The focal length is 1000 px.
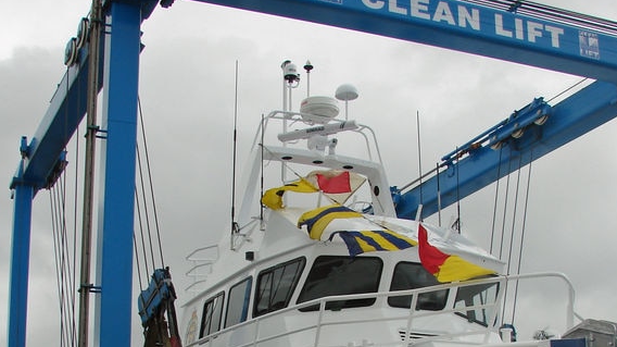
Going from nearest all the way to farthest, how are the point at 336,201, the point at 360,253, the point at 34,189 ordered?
the point at 360,253
the point at 336,201
the point at 34,189

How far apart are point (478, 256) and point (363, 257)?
162cm

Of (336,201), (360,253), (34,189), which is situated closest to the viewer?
(360,253)

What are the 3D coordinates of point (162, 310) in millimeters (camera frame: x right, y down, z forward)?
(-1644, 1540, 11231)

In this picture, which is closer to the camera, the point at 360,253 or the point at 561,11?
the point at 360,253

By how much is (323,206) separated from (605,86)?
4983 mm

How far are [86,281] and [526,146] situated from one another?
7.78 m

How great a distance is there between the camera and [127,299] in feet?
36.2

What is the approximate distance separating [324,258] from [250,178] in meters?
3.08

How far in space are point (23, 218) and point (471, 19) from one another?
905 centimetres

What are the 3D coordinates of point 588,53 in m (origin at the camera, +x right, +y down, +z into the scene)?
(3.75, -1.60, 13.40)

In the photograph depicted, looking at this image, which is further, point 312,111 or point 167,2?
point 312,111

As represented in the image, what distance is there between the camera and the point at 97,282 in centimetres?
1120

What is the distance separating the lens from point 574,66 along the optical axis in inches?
534

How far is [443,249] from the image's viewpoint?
37.9 ft

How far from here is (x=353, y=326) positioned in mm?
10697

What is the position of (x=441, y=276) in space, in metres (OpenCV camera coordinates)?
(1.32, 1.02, 9.89)

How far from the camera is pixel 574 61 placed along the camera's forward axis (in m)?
13.4

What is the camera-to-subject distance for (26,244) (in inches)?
695

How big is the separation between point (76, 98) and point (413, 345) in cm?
696

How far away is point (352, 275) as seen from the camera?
1118 cm

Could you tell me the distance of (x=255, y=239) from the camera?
40.7ft
